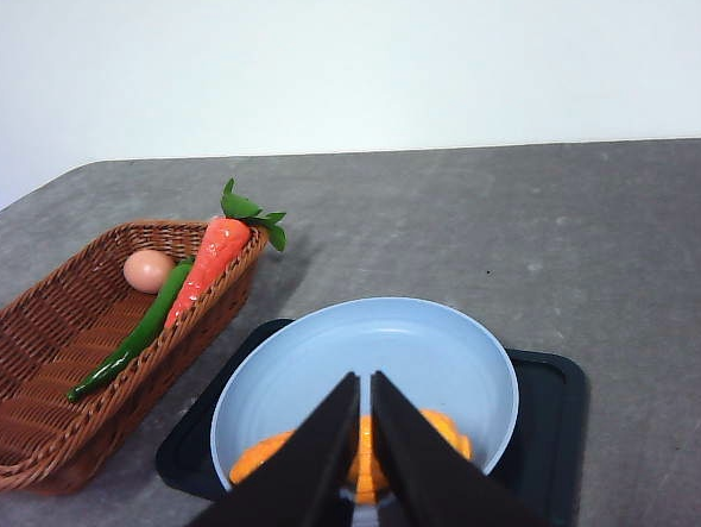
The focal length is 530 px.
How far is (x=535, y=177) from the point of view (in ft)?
2.00

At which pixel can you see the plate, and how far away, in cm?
(424, 345), 39.6 cm

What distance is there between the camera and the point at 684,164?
0.57 metres

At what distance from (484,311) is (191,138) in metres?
0.63

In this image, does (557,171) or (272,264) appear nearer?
(272,264)

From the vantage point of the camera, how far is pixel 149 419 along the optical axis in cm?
41.3

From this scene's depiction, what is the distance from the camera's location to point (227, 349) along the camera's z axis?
0.47 m

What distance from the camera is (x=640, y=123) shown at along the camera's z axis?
0.62 m

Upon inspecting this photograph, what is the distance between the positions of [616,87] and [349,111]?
0.34m

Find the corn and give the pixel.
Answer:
(454,437)

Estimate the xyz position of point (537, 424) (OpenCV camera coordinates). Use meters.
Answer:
(0.117, 0.100, 0.334)

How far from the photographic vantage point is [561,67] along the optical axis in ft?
2.04

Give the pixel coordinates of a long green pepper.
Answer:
[133,345]

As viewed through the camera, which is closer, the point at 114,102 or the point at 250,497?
the point at 250,497

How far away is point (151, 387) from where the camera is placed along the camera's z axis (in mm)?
402

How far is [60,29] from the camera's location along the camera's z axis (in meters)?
0.85

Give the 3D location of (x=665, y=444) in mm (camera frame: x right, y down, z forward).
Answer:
(183, 105, 308)

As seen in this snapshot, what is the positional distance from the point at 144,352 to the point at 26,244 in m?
0.47

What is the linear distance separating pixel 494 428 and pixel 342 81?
0.55 m

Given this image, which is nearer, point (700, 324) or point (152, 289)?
point (700, 324)
